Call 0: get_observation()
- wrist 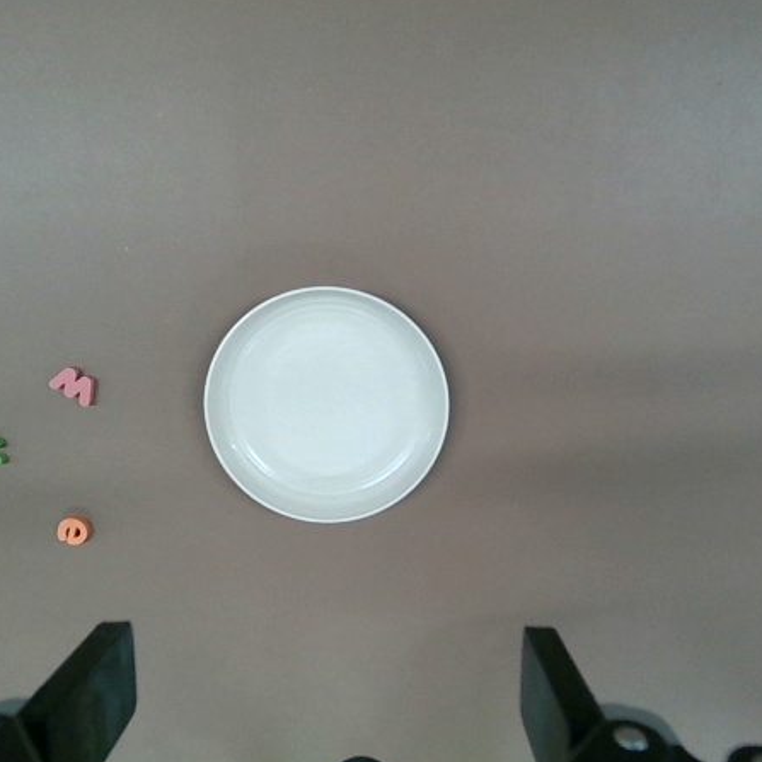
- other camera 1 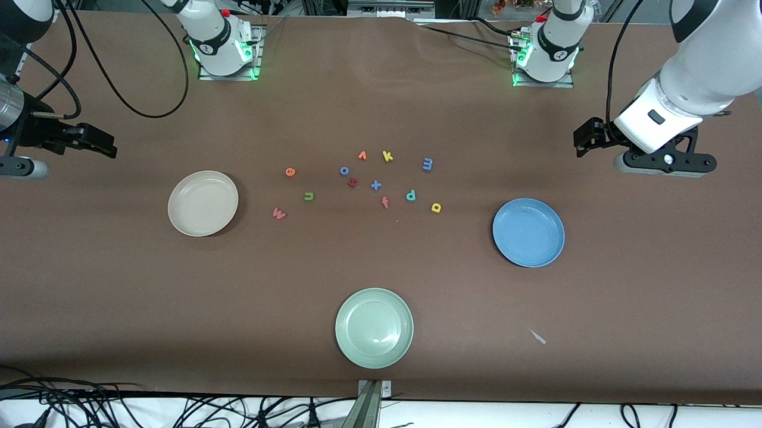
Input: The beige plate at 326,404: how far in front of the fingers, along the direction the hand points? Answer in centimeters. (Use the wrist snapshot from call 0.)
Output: 39.6 centimetres
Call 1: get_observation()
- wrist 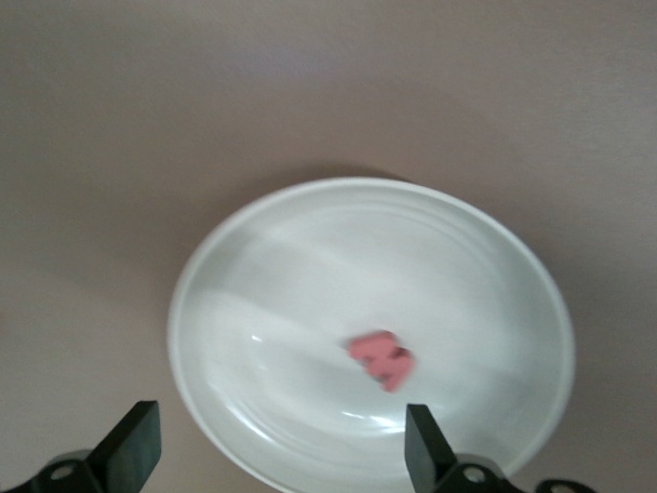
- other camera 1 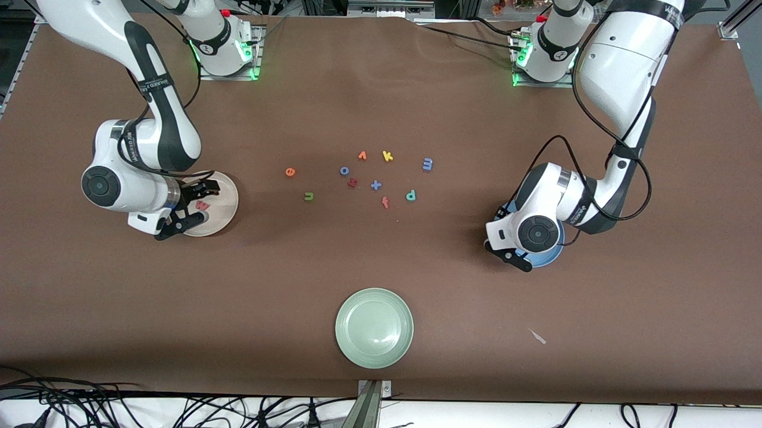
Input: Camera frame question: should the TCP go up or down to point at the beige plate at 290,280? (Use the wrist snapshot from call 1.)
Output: up
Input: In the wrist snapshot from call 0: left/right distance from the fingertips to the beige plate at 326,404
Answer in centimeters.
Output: left 2.8 centimetres
